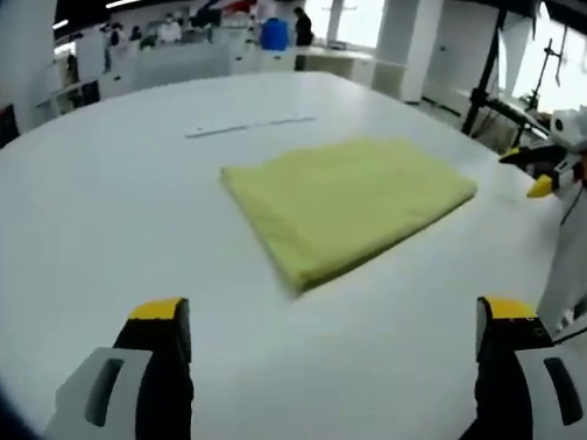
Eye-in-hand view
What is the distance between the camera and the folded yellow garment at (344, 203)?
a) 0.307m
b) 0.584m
a) 0.307m
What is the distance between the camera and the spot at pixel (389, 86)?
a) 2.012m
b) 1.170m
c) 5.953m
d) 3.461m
d) 3.461m
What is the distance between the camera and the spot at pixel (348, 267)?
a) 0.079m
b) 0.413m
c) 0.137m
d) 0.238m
d) 0.238m
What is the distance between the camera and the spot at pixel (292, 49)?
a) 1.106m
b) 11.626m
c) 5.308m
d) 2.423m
d) 2.423m
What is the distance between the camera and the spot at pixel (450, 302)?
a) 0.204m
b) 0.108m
a) 0.204m
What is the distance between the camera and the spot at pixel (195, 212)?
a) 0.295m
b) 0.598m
a) 0.295m
